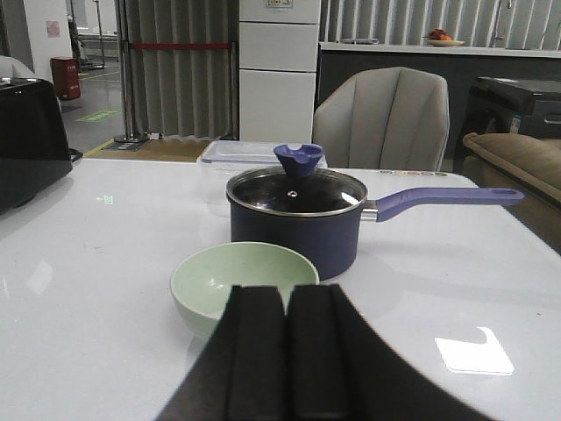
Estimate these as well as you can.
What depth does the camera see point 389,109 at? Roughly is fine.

1.6 metres.

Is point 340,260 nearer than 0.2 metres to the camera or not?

No.

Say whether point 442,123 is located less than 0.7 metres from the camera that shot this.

No.

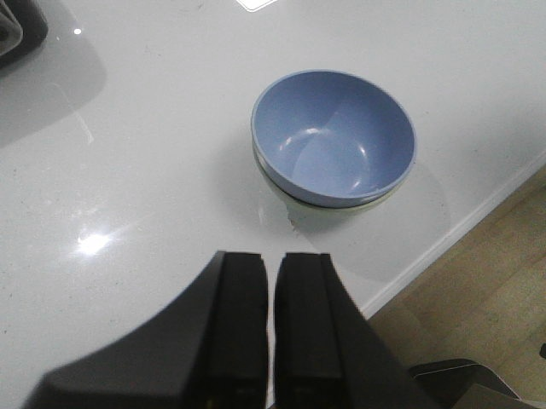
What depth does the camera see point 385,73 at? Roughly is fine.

0.5 metres.

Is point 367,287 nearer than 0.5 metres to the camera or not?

Yes.

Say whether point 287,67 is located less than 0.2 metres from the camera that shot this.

No.

